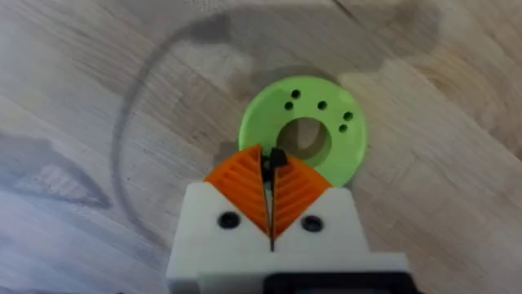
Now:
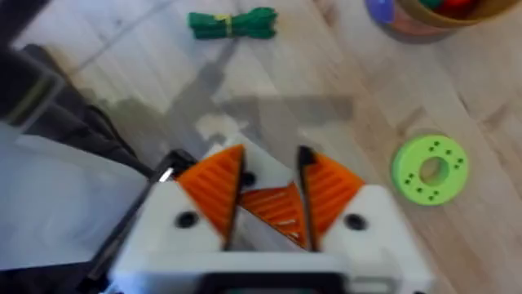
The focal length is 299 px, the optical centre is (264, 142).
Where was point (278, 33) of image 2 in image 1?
out of view
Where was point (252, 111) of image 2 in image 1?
out of view
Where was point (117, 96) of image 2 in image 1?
out of view
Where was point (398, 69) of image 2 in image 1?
out of view
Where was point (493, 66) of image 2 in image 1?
out of view
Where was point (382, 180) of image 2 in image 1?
hidden
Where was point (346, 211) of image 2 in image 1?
on the gripper
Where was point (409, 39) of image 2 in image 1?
out of view
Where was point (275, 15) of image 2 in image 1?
out of view
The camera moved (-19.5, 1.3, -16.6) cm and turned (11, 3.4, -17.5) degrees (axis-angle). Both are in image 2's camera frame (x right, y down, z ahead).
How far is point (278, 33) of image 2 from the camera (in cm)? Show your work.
Match in image 1: out of view, so can't triangulate
Depth ≈ 35.5 cm
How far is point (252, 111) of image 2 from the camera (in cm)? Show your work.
Match in image 1: out of view, so can't triangulate
Depth ≈ 36.7 cm
